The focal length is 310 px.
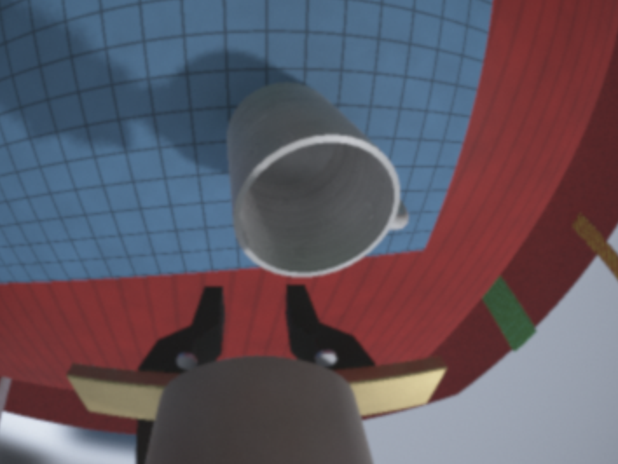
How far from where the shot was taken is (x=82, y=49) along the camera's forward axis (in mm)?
135

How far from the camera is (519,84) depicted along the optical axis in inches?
8.97

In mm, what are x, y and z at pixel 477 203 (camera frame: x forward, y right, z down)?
(312, 186, -31)

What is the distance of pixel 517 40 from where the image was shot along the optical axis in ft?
0.653

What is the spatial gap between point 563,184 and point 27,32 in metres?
2.619

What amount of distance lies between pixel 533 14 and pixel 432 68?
0.133m

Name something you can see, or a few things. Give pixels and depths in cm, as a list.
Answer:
- mug [309,185]: 23.1 cm

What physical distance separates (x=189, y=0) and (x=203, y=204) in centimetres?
15.0

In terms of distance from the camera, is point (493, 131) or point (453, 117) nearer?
point (453, 117)

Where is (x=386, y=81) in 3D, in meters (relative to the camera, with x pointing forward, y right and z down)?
(0.204, 0.059, -0.107)

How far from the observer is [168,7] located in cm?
13.8

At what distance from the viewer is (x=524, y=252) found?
2.151 metres

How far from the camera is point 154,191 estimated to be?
0.703 ft

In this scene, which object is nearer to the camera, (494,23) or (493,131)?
(494,23)

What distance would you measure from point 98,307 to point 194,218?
17.1cm

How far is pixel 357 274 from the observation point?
337mm

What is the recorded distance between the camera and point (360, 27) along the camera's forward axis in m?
0.175
